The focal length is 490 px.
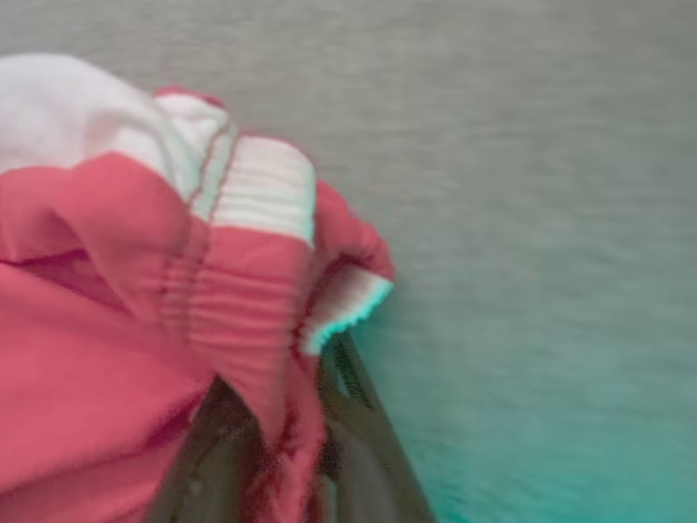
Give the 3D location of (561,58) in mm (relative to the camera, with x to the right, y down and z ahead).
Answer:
(44, -42, 112)

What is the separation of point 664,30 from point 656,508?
0.090m

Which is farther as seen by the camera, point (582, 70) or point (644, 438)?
point (582, 70)

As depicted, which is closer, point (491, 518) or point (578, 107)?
point (491, 518)

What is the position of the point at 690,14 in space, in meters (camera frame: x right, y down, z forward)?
(0.068, -0.049, 0.108)

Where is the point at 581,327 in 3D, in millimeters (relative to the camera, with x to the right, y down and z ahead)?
(41, 12, 92)

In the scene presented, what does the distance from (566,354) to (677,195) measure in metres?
0.035

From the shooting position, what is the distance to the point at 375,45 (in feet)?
0.412

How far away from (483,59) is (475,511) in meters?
0.093

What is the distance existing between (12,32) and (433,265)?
0.616 ft

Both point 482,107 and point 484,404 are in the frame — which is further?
point 482,107

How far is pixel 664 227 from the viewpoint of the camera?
9.5 cm

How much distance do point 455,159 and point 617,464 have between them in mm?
64

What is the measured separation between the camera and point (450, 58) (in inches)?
4.66

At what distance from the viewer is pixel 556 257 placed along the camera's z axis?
97 mm

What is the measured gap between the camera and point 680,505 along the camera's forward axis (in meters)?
0.080

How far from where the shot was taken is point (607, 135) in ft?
0.339

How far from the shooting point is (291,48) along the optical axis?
133 millimetres

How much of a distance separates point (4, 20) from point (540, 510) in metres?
0.241

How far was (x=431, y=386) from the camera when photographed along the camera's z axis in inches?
3.74

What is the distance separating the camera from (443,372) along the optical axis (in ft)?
0.313
